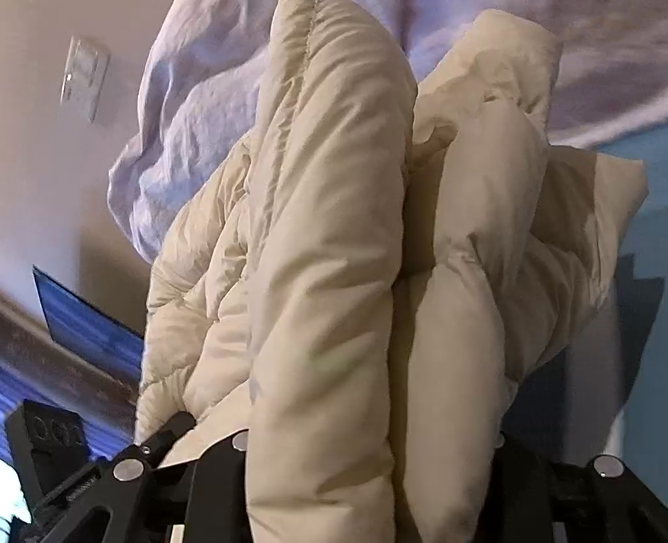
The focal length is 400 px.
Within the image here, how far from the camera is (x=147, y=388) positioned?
0.245m

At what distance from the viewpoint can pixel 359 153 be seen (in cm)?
6.9

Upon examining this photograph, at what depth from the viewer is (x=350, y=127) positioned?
0.226 feet

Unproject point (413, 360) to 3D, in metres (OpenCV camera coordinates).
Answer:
(0.014, 0.015, 0.067)

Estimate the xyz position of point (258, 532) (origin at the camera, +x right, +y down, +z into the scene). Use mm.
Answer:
(-13, 44, 56)

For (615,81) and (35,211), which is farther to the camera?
(35,211)

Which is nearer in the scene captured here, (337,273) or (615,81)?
(337,273)

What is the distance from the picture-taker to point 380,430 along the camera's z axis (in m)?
0.063

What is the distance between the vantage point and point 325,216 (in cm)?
6.6

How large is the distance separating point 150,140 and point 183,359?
347 millimetres

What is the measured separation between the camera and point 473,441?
6.1cm

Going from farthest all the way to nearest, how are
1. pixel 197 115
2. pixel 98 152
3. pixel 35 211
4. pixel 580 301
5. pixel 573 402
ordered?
pixel 35 211 → pixel 98 152 → pixel 197 115 → pixel 573 402 → pixel 580 301

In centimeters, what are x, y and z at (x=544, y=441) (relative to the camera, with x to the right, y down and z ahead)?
(9.3, 7.8, 15.1)

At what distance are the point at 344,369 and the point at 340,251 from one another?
1.9 centimetres

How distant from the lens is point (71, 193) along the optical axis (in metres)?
0.733

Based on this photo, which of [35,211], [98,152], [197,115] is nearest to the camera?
[197,115]

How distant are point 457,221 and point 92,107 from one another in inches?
27.24

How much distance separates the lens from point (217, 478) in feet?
0.234

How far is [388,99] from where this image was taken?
0.072 m

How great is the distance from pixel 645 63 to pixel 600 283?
0.142 m

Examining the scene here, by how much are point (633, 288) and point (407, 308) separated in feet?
0.498

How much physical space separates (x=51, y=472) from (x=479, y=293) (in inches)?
11.05
